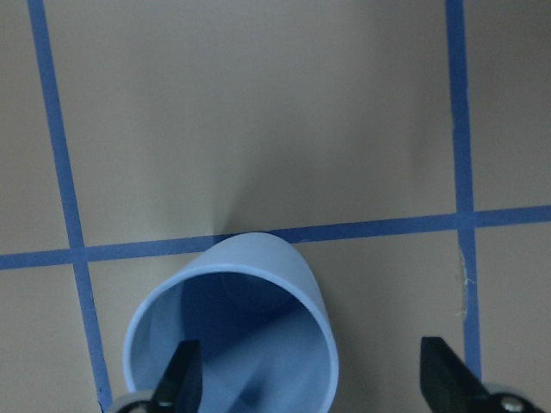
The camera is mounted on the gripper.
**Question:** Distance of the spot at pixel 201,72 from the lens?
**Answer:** roughly 227 mm

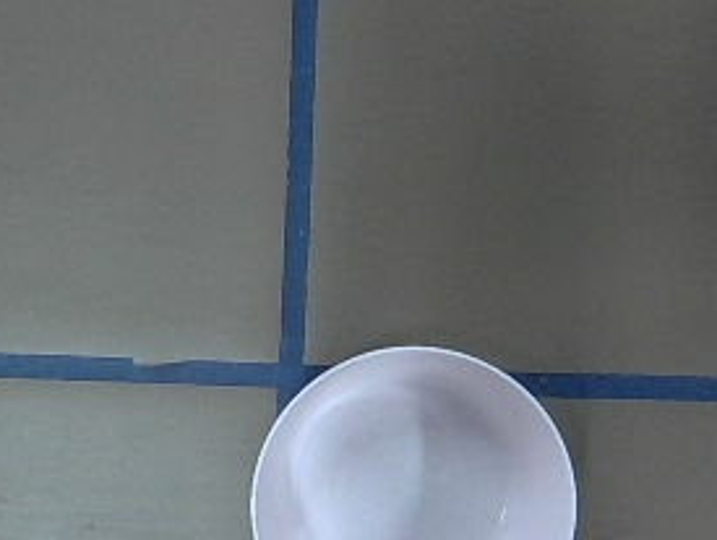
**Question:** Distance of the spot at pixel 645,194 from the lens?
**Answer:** roughly 498 mm

